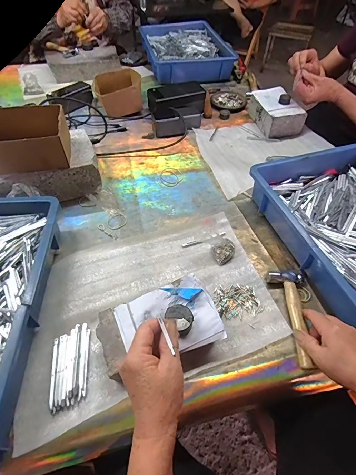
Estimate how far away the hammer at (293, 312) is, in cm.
43.3
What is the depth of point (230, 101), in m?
0.886
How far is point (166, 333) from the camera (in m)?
0.291
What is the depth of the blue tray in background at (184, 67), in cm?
106.8
